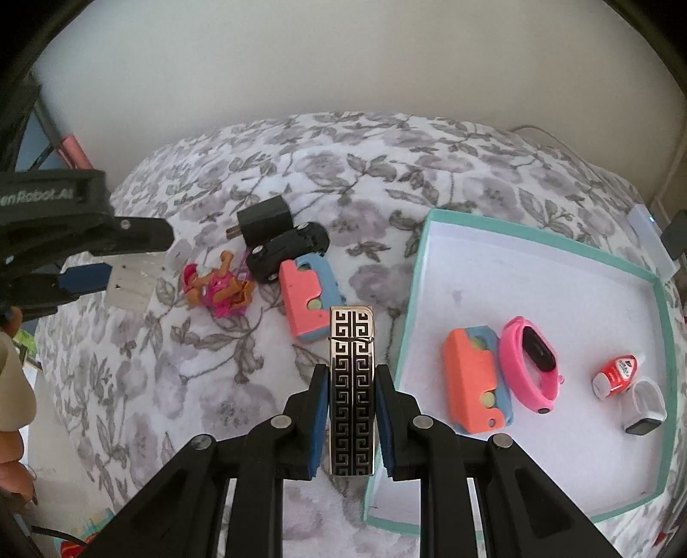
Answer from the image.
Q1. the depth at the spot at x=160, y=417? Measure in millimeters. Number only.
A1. 179

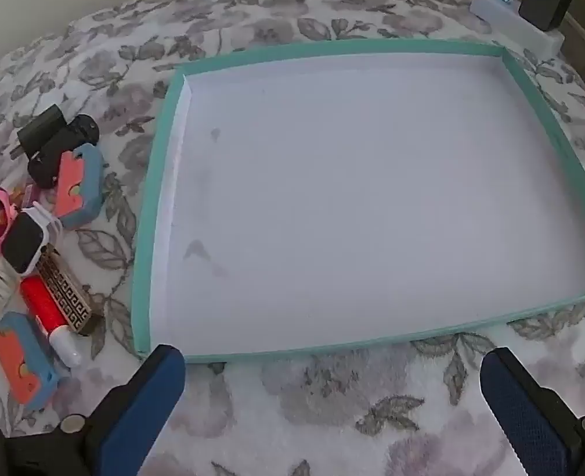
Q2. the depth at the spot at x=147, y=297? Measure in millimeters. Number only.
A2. 185

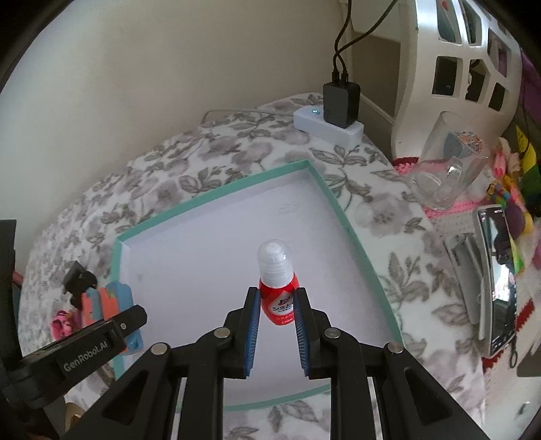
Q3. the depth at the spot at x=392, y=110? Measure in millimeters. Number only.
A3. 278

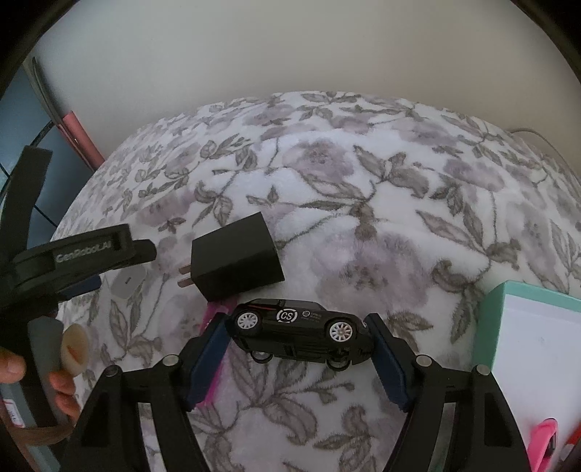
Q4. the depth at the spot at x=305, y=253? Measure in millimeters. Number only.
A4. 145

